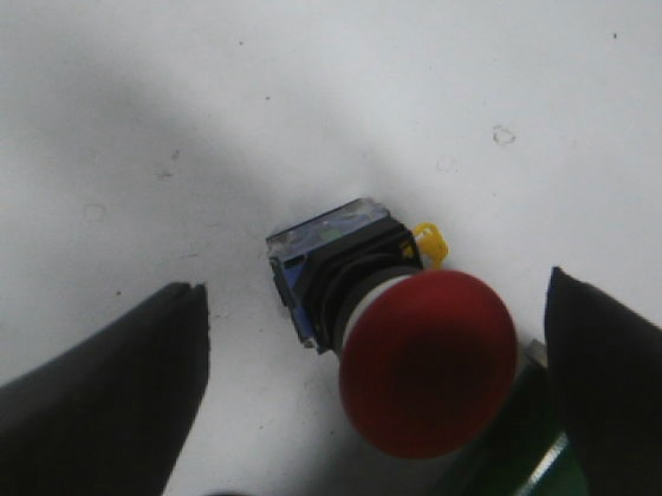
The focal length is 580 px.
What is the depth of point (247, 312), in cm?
17.7
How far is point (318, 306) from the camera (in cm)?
14.8
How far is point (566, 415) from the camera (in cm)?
10.4
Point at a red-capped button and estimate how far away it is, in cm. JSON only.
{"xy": [427, 372], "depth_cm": 11.3}
